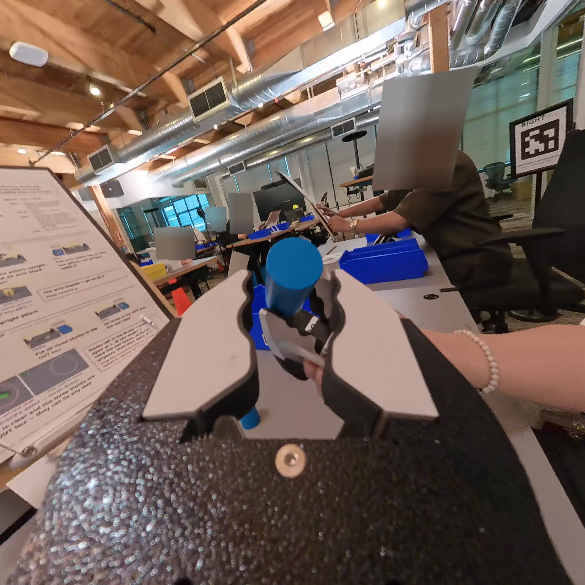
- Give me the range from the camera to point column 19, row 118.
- I'd say 407.0 cm.
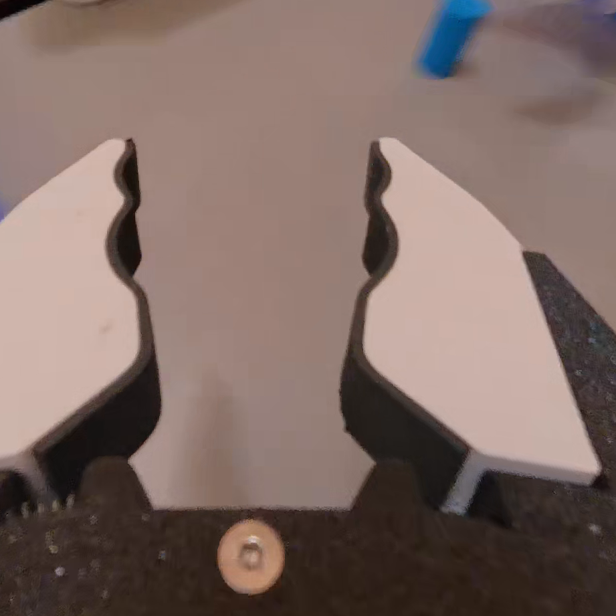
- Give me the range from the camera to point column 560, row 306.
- I'd say 8.6 cm.
